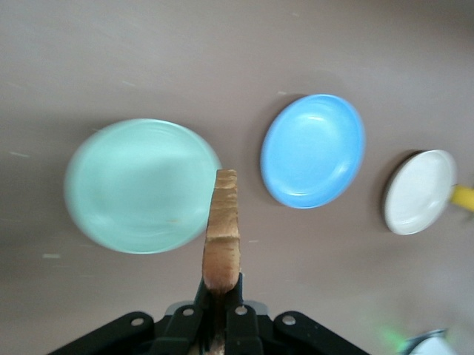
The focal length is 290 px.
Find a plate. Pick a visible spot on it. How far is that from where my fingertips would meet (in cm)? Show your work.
Where the fingertips would meet: at (221, 288), depth ≈ 16.4 cm
Plate: at (138, 184), depth ≈ 41.1 cm
Forward = object depth − fingertip depth = 41.1 − 16.4 = 24.7 cm
Right of the fingertips ≈ -13.4 cm
Down from the fingertips ≈ -5.6 cm
Distance = √(forward² + right² + down²) = √(24.7² + (-13.4)² + (-5.6)²) = 28.7 cm
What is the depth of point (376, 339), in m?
0.807
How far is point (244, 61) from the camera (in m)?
0.418
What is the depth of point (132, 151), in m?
0.392
